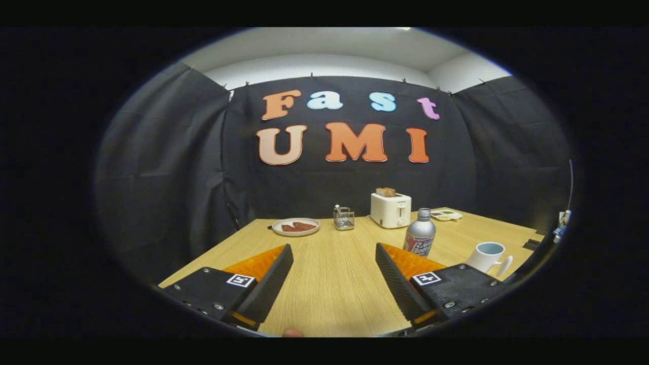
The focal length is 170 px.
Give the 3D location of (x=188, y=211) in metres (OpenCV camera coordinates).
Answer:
(-0.698, 0.126, 0.610)

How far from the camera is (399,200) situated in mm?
585

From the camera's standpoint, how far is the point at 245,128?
81.9 centimetres

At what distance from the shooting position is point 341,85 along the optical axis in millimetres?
794

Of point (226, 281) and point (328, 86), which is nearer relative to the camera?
point (226, 281)

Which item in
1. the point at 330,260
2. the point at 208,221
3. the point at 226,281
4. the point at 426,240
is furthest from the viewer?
the point at 208,221

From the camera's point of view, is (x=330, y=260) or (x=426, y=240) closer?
(x=426, y=240)

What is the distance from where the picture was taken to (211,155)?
0.755m

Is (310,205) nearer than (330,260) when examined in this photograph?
No

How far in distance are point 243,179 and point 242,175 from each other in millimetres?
28

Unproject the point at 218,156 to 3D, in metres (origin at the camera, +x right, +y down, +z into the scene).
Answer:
(-0.643, -0.218, 0.806)

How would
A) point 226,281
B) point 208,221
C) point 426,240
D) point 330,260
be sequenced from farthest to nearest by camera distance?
point 208,221
point 330,260
point 426,240
point 226,281

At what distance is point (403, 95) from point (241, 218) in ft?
4.253

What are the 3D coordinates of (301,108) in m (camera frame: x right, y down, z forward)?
(-0.146, -0.512, 0.806)

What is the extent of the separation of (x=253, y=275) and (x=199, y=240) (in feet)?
2.869

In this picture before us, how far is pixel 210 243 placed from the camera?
70.7 cm

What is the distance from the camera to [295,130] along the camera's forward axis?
817 mm

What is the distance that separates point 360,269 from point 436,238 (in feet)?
1.010

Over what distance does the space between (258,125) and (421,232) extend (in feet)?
3.091

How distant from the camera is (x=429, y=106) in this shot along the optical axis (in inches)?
31.33

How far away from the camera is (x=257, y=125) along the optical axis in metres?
0.818

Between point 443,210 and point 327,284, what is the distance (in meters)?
0.759

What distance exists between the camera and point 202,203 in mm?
694
